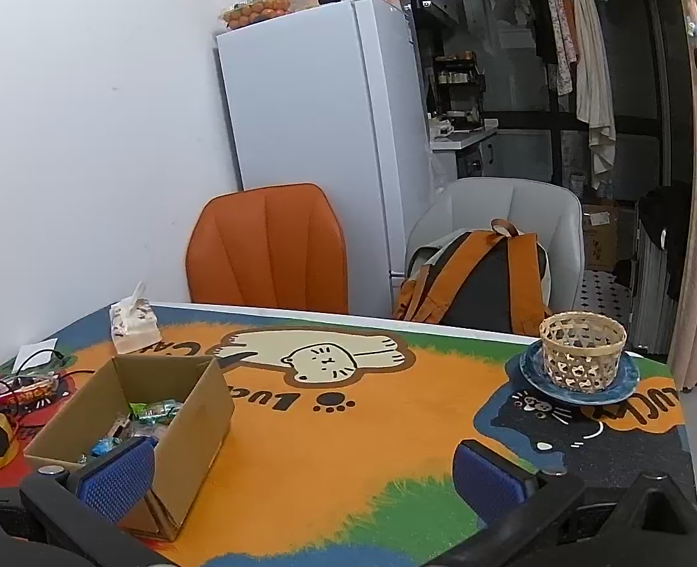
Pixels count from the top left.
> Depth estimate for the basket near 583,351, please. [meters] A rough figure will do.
0.47 meters
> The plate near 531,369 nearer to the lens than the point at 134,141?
Yes
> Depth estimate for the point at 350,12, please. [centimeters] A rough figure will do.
116 centimeters
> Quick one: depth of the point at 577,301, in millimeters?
907 millimeters
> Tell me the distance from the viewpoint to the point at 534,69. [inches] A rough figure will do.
115 inches
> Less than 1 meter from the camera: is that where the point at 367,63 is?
No
